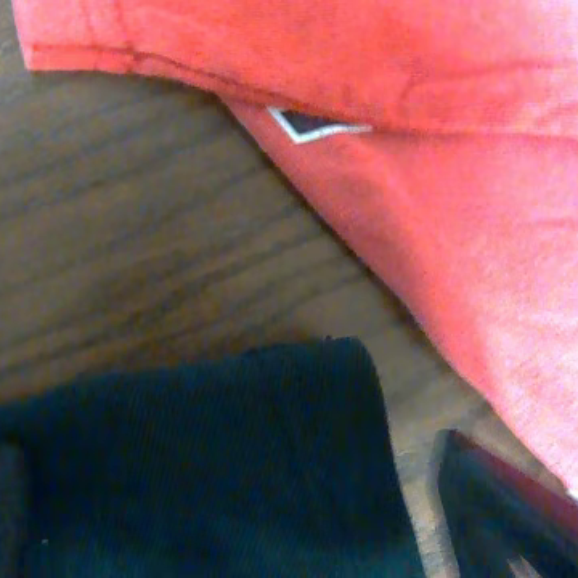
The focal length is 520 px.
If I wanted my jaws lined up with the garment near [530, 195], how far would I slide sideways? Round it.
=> right: 6 cm
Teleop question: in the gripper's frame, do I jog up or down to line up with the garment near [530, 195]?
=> up
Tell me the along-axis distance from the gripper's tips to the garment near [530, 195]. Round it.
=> 3 cm
